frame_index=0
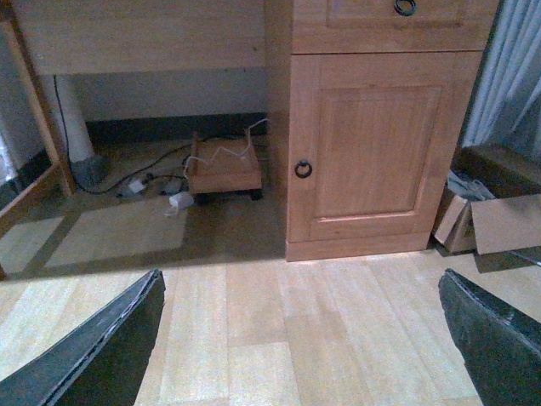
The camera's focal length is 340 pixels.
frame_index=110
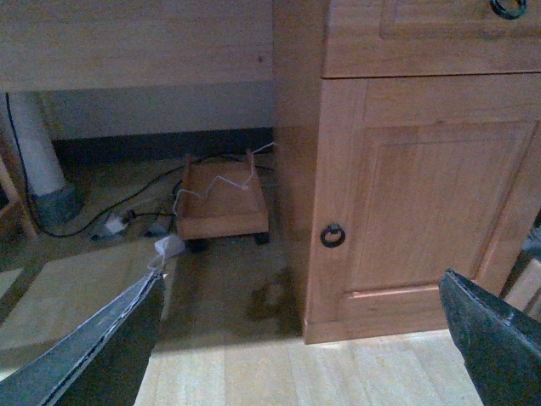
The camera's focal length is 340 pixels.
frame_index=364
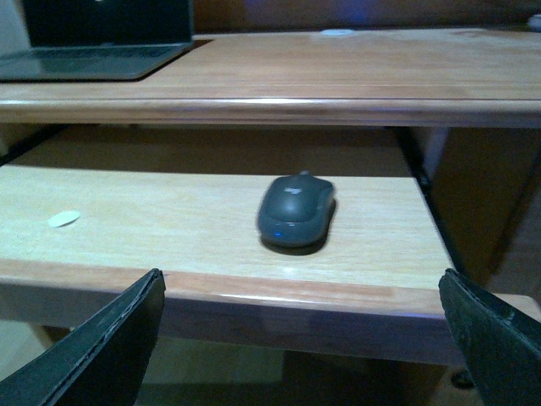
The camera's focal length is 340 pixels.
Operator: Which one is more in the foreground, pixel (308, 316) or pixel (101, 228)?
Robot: Pixel (308, 316).
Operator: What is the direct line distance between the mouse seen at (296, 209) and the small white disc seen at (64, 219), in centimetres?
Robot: About 22.5 centimetres.
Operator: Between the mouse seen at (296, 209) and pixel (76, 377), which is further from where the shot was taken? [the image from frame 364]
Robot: The mouse seen at (296, 209).
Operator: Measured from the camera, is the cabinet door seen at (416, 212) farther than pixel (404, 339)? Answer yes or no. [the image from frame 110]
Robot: No.
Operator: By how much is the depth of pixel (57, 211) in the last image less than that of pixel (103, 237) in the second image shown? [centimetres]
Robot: 76.7 centimetres.
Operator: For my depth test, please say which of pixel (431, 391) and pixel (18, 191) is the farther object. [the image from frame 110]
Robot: Pixel (18, 191).
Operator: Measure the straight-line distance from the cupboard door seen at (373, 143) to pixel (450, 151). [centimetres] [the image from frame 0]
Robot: About 20.1 centimetres.
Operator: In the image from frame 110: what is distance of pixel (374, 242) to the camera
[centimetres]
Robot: About 55.7 centimetres.
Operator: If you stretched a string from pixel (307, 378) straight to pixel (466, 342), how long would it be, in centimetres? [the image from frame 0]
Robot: About 63.2 centimetres.
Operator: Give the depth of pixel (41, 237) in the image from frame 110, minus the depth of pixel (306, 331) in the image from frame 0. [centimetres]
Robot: 37.2 centimetres.
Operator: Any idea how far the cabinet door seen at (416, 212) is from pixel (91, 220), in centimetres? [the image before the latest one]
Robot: About 109.1 centimetres.
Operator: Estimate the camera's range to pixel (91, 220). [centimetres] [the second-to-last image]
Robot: About 119.7 centimetres.
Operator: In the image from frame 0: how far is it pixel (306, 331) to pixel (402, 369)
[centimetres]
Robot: About 20.3 centimetres.
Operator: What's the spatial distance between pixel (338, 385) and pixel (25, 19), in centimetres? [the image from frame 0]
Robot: About 126.6 centimetres.
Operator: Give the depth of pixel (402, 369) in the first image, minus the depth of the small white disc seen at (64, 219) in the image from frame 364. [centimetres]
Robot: 33.2 centimetres.
